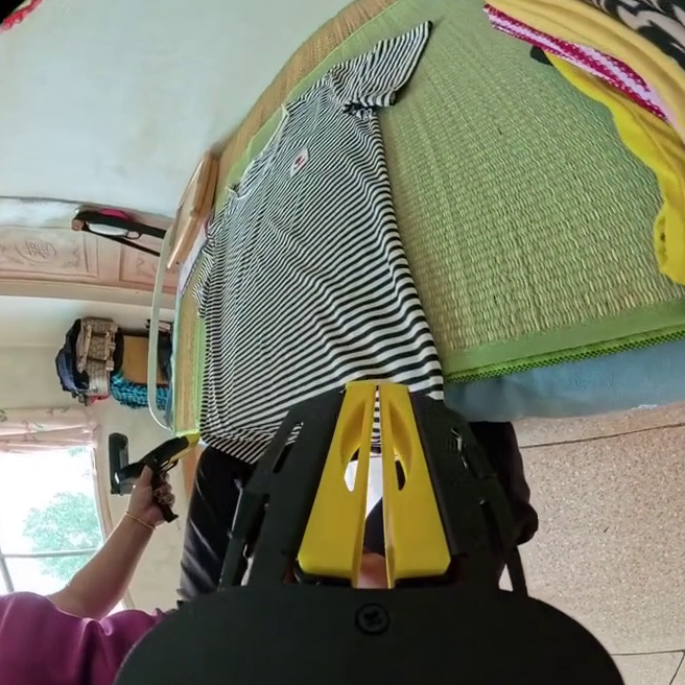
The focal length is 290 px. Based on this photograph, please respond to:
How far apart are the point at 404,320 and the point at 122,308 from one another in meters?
2.69

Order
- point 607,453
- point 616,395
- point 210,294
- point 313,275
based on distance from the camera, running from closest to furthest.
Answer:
point 616,395 < point 313,275 < point 607,453 < point 210,294

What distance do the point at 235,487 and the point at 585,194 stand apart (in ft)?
2.34

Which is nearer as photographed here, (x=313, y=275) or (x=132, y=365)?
(x=313, y=275)

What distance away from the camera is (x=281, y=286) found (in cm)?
45.6

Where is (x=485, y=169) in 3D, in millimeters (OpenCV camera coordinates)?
(120, -159, 220)

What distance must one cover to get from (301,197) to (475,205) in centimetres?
31.7

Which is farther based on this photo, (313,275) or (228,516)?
(228,516)

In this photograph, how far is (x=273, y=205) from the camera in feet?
1.80

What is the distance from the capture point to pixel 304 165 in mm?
474

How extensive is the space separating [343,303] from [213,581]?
22.40 inches

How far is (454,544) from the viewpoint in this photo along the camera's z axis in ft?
0.17

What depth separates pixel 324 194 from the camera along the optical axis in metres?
0.40

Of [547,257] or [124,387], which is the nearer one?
[547,257]

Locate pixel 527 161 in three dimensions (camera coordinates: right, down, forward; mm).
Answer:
(144, -157, 189)

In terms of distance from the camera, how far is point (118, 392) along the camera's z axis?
238.7 cm

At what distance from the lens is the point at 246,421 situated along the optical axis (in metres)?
0.48

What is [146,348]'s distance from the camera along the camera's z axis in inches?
98.47

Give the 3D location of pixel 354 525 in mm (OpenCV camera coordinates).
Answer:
(2, 44, 61)

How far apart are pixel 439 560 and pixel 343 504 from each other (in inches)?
1.09

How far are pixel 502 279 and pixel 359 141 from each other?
0.31m

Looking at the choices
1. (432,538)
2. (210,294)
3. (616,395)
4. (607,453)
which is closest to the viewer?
(432,538)

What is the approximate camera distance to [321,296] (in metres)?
0.36
